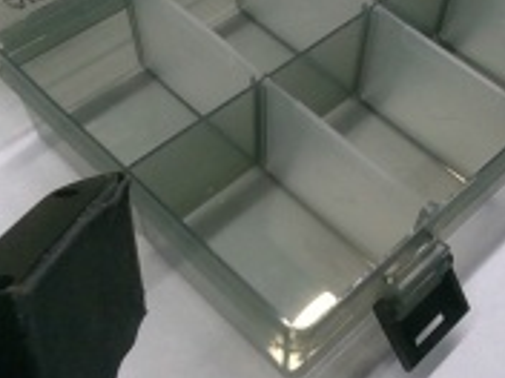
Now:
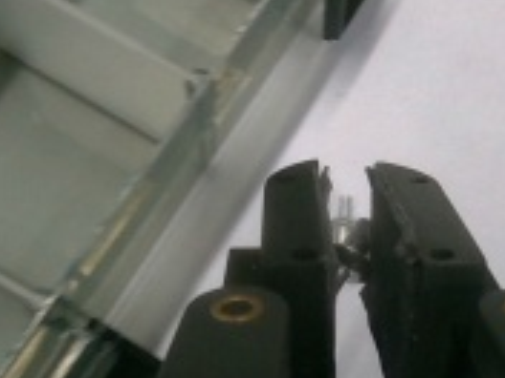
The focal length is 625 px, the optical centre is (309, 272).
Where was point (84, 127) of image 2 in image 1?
[408, 157]
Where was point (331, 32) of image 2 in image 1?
out of view
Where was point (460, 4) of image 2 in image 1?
out of view
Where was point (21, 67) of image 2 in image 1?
[372, 113]
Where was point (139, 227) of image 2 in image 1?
[480, 194]
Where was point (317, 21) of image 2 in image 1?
out of view
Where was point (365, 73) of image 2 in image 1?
out of view
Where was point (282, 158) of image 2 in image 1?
out of view
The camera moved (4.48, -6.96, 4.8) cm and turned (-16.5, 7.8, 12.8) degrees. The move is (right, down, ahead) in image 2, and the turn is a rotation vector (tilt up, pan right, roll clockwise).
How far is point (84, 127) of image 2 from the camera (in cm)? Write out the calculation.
In image 1: (408, 157)
Lens distortion: small
With the camera's turn undone = (408, 157) rotated by (16.5, -7.8, -12.8) degrees = (276, -54)
Parallax in x = 276 - 84 = 192 px
Pixels from centre = 276 - 309 = -33 px
Depth = (focal length × move right - pixels from centre × move ahead) / parallax = (625 × 4.48 - (-33) × 4.8) / 192 = (2800 - (-158.4)) / 192 = 2958.4 / 192 = 15.4 cm
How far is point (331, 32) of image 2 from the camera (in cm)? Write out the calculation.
In image 1: out of view, so can't triangulate
Depth by eye ≈ 15.9 cm
